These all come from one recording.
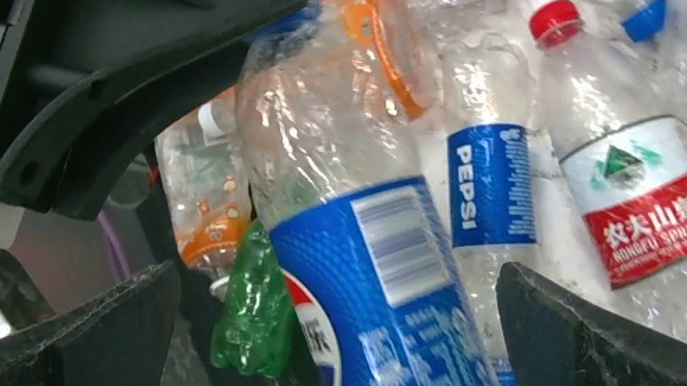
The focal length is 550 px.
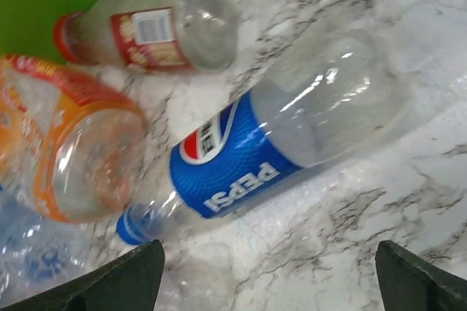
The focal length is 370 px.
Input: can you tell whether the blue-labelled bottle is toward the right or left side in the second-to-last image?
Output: right
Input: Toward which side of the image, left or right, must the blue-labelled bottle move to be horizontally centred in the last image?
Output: right
